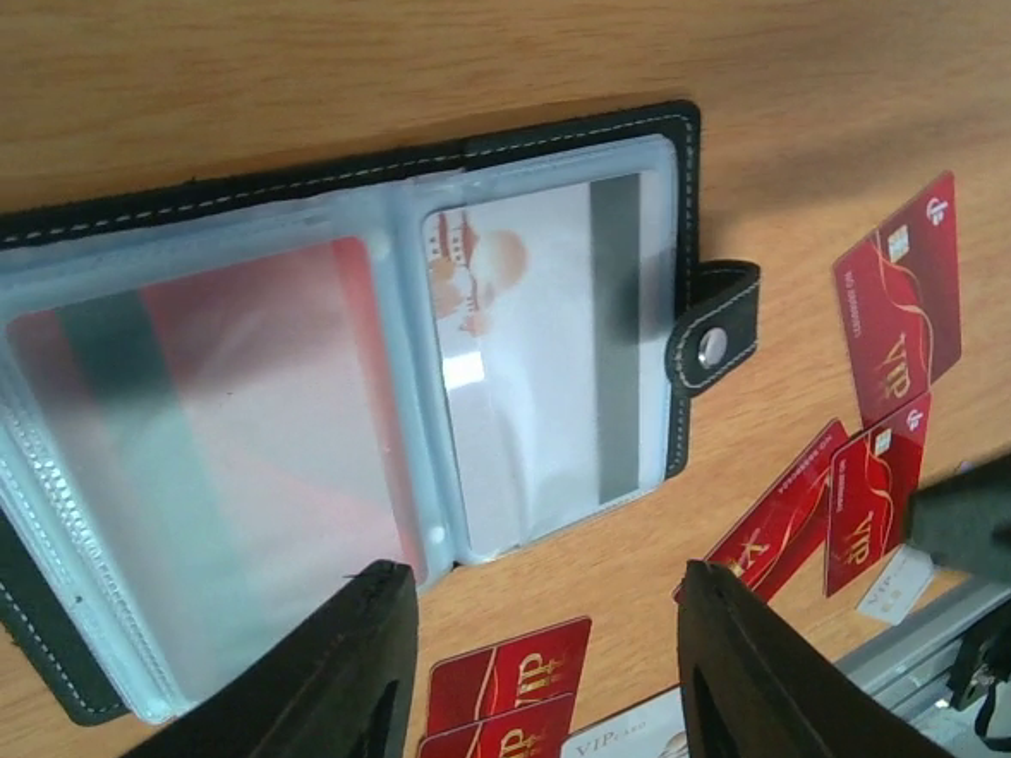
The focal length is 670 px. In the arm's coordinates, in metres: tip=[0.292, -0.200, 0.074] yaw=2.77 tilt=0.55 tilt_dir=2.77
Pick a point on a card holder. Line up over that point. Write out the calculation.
Card holder: pixel (515, 348)
Where the gripper would land: (412, 425)
Gap right in the image ≈ 0.024 m
Gap up in the image ≈ 0.013 m
Image right, in the arm's axes = (cos(yaw), sin(yaw)) = (cos(2.77), sin(2.77)) = (-0.932, 0.363)
Image up, in the arm's axes = (-sin(yaw), cos(yaw)) = (-0.363, -0.932)
Move = gap right · image right + gap up · image up = 0.024 · (-0.932, 0.363) + 0.013 · (-0.363, -0.932) = (-0.027, -0.003) m
New position = tip + move = (0.292, -0.200) + (-0.027, -0.003) = (0.265, -0.203) m
Distance to move = √((-0.027)² + (-0.003)²) = 0.027 m
Already lined up (within 0.02 m)? 0.027 ≥ 0.02, so no
